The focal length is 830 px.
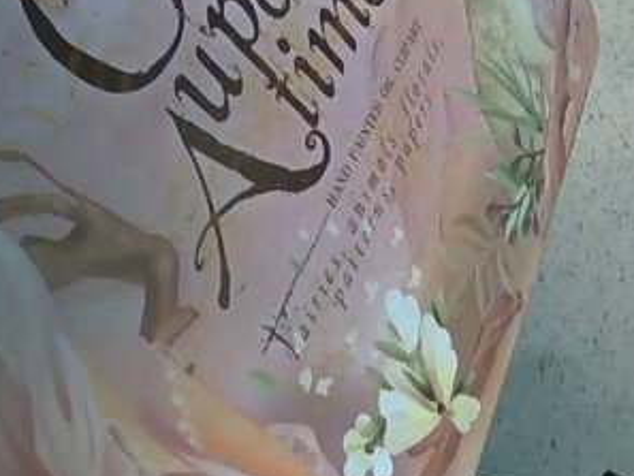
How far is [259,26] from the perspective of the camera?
137mm

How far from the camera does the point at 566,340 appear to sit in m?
0.36

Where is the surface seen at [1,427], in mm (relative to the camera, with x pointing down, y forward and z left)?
(23, 100, 39)

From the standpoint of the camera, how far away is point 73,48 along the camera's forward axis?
0.11 meters

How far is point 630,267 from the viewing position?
0.41 m

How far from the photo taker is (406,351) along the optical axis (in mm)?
152

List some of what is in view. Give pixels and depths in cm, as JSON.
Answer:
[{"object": "tin", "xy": [146, 163], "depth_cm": 11.9}]

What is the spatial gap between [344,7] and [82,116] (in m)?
0.06

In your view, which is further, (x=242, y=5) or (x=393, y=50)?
(x=393, y=50)

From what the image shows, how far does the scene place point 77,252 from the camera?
0.363 feet

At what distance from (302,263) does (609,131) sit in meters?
0.32

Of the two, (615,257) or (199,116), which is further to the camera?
(615,257)

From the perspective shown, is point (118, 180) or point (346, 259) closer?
point (118, 180)

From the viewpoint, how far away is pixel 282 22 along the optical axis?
14.1cm

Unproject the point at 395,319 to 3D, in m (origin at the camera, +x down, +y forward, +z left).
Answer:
(0.015, 0.152, -0.014)

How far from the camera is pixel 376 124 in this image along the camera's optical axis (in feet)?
0.51

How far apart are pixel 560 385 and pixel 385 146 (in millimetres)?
230
